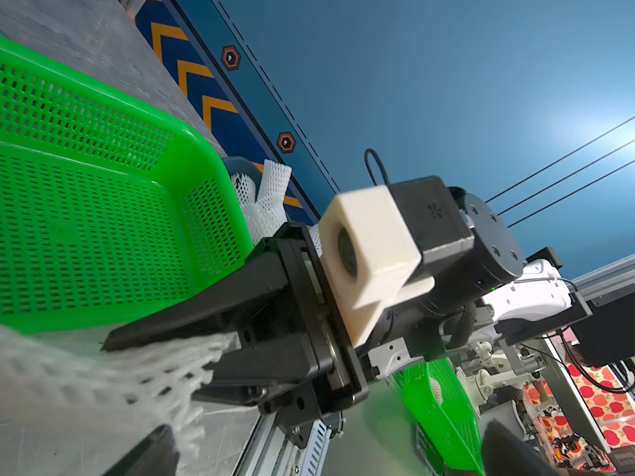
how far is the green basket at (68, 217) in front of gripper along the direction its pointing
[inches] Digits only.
11.0
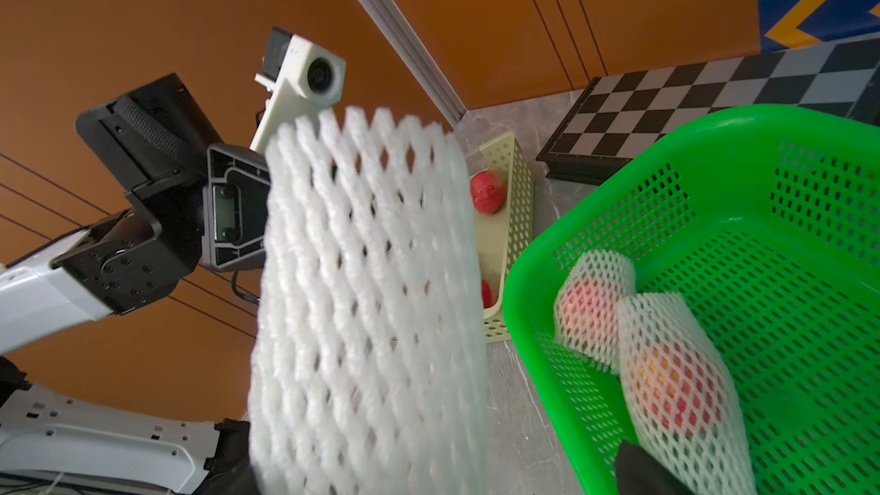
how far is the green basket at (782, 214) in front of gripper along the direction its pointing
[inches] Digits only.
8.7
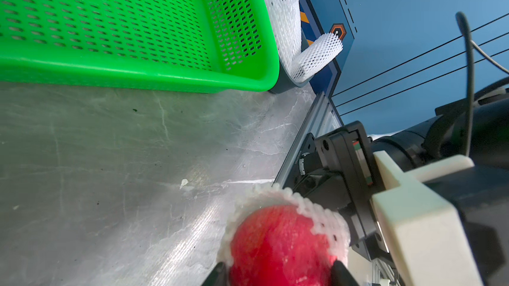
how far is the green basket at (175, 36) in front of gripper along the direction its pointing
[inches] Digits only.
10.1
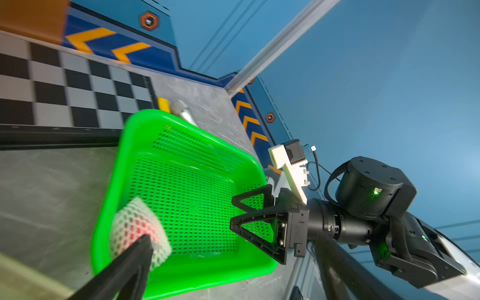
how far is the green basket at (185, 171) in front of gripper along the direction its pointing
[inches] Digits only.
11.2
